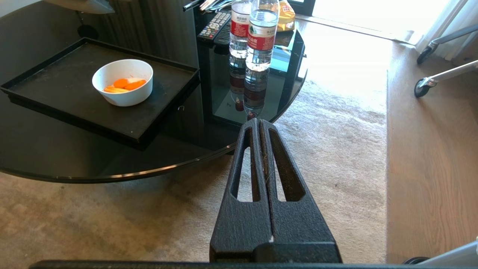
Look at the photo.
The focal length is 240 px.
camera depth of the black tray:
53.4 centimetres
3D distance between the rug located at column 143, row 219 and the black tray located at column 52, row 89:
46.9 centimetres
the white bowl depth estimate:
54.8 centimetres
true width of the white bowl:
12.2 centimetres
